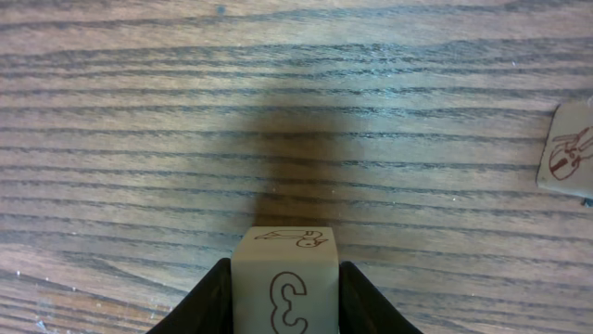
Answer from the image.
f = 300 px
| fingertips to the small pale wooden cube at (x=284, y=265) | 0.7 in |
